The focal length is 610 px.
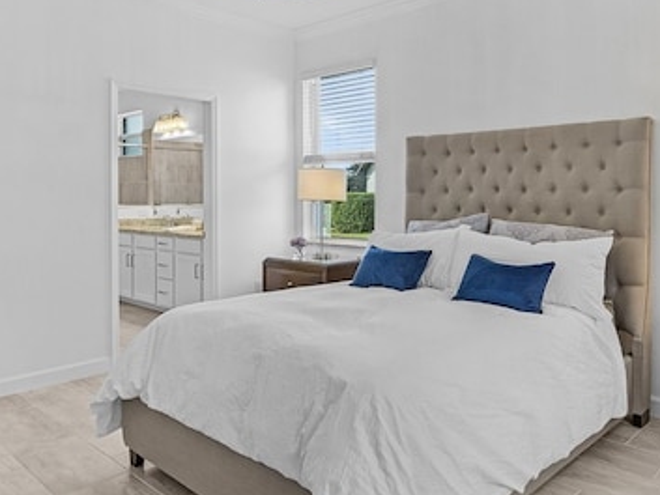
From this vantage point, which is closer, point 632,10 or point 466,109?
point 632,10

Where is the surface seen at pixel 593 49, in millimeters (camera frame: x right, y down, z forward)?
(1560, -1173, 3430)

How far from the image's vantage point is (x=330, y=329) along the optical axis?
236 centimetres

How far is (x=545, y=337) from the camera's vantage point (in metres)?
2.46

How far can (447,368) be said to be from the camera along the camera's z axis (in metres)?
2.00

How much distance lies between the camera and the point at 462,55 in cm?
409

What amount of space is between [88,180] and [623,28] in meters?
3.49

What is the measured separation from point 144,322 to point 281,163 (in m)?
2.05

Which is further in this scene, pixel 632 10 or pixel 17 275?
pixel 17 275

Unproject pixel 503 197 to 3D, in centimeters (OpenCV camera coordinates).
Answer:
(111, -33, 381)

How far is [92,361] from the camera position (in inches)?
170

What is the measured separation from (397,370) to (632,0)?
8.81 feet

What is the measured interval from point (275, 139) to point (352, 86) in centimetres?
83

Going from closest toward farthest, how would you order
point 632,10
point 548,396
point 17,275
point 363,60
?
point 548,396
point 632,10
point 17,275
point 363,60

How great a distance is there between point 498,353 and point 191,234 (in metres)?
3.94

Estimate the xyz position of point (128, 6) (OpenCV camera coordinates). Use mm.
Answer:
(-1410, -1697, 4257)

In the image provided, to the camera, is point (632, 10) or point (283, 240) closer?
point (632, 10)

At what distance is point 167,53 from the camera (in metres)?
4.51

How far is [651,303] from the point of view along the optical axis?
3.32 meters

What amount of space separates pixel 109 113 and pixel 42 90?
0.44m

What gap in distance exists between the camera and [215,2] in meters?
4.57

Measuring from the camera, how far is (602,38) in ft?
11.1

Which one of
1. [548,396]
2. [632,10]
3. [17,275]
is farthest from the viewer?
[17,275]
